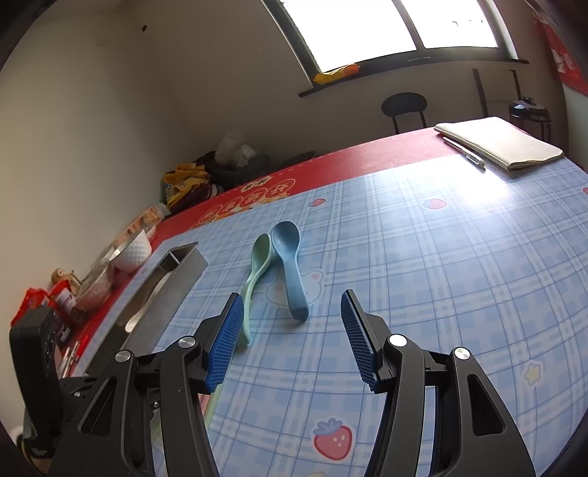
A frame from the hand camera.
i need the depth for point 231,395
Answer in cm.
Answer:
14.9 cm
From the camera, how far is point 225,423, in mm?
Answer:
129 mm
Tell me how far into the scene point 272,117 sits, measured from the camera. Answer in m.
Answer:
1.137 m
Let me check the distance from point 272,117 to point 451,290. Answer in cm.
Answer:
126.7 cm
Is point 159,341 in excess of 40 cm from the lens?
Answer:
No
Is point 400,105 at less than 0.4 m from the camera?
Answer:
No
